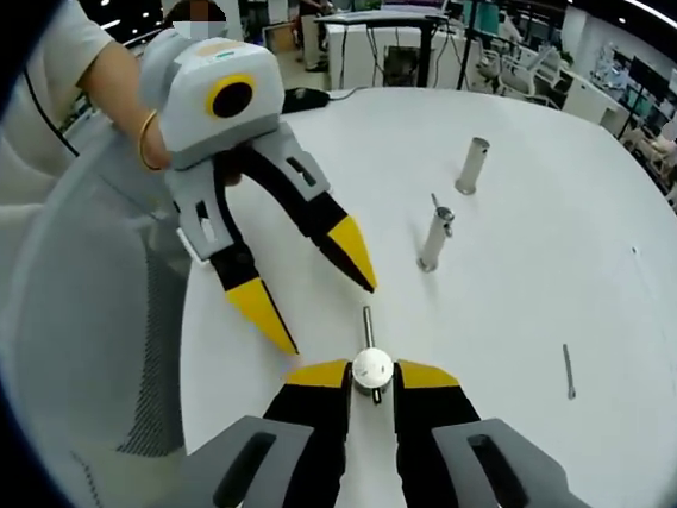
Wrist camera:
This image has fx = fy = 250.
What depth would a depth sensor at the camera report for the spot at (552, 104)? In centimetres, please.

about 200.8 cm

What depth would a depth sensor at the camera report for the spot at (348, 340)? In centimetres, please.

about 17.6 cm

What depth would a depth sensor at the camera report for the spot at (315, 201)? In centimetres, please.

about 15.1 cm

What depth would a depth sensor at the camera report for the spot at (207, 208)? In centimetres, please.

about 12.7 cm

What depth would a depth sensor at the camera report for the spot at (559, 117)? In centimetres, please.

about 41.0 cm

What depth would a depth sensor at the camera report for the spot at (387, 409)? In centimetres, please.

about 14.4 cm

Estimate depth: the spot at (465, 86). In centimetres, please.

about 159.8 cm

